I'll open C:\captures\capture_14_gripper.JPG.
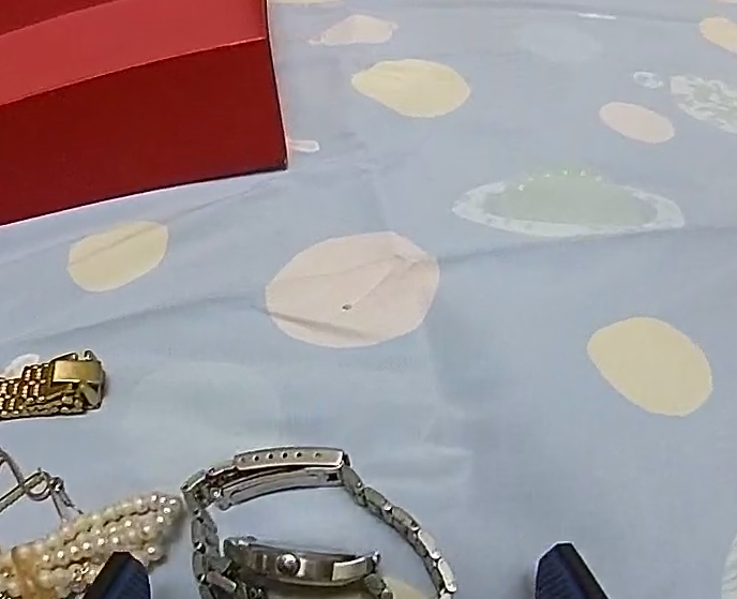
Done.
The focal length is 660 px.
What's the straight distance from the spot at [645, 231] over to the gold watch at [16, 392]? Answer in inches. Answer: 7.5 inches
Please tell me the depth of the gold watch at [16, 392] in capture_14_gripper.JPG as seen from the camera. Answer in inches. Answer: 6.4 inches
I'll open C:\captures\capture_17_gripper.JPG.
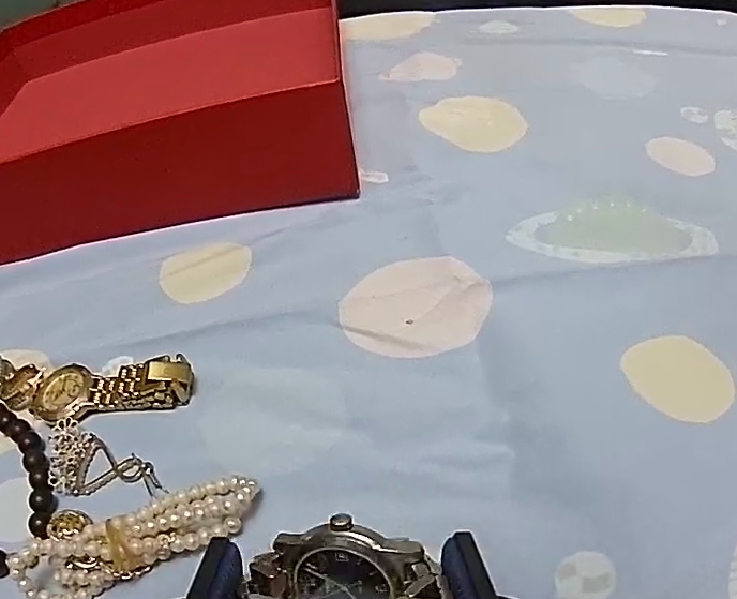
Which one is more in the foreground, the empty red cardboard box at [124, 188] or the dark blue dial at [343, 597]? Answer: the dark blue dial
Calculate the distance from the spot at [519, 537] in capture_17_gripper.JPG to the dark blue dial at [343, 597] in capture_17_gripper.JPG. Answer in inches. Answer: 2.1 inches
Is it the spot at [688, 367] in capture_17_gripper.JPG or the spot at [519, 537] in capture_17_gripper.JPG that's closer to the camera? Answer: the spot at [519, 537] in capture_17_gripper.JPG
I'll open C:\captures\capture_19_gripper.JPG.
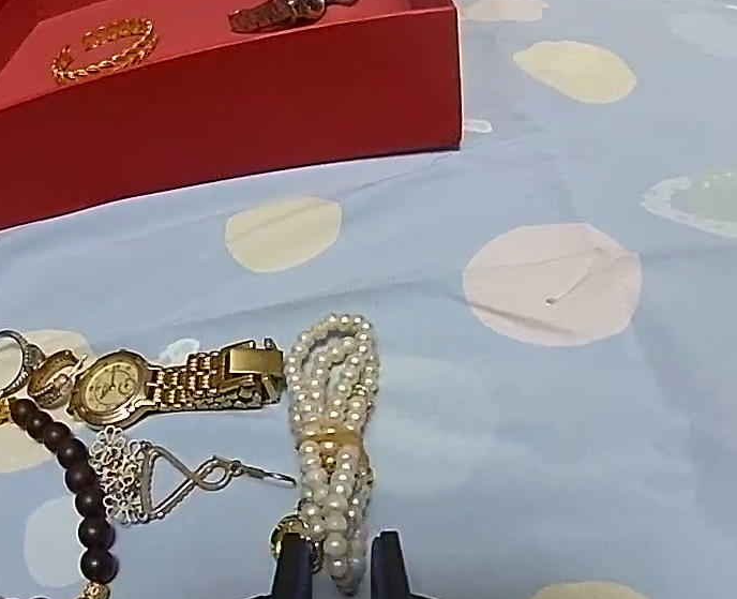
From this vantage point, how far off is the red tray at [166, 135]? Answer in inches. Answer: 7.7 inches
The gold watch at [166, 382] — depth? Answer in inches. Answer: 6.2 inches
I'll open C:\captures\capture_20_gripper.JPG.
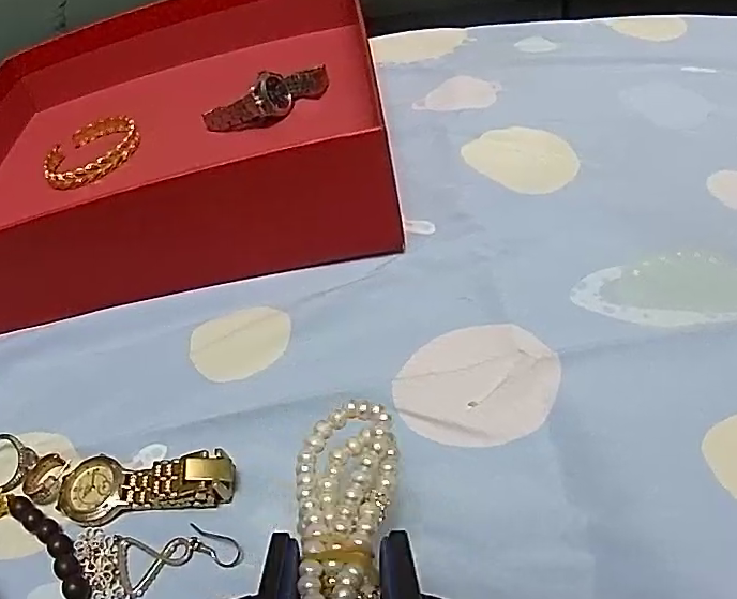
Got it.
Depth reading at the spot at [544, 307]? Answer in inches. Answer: 7.8 inches
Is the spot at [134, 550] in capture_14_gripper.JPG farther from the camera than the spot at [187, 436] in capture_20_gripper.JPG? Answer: no
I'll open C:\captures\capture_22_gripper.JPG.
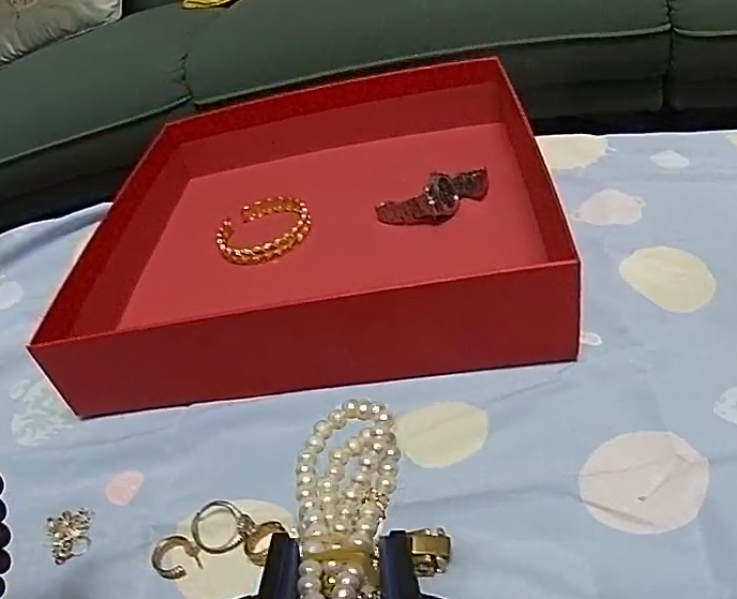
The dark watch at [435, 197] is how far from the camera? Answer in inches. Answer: 13.8 inches
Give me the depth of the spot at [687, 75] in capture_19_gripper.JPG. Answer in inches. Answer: 9.0 inches
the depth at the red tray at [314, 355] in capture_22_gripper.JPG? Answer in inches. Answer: 10.3 inches
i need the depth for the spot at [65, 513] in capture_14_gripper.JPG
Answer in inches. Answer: 5.5 inches
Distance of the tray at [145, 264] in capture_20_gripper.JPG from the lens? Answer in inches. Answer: 8.8 inches
